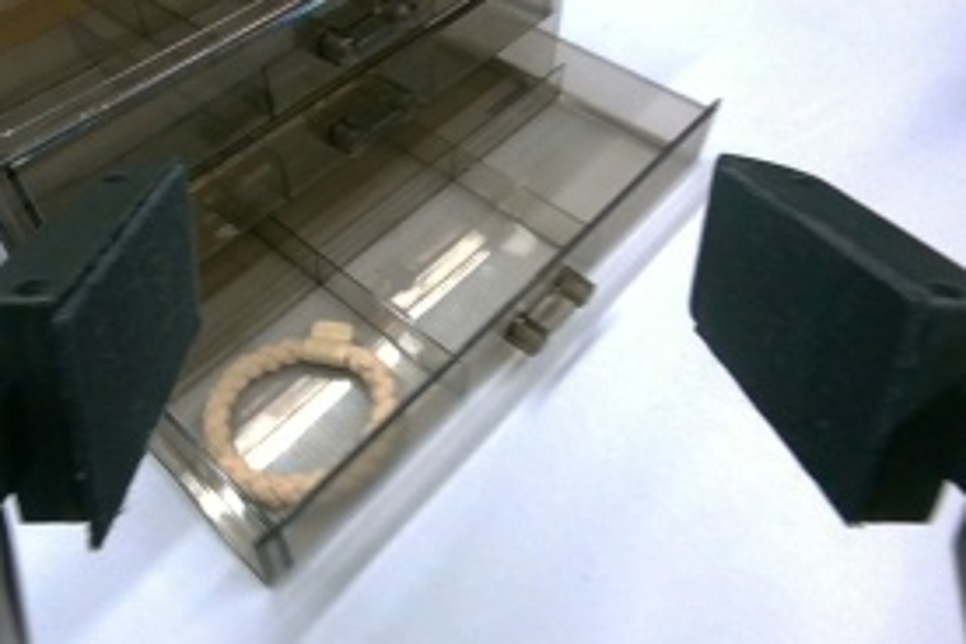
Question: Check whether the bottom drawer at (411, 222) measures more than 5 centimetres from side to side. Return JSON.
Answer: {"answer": true}

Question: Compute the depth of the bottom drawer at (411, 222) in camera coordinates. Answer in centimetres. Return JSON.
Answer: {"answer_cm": 29.2}

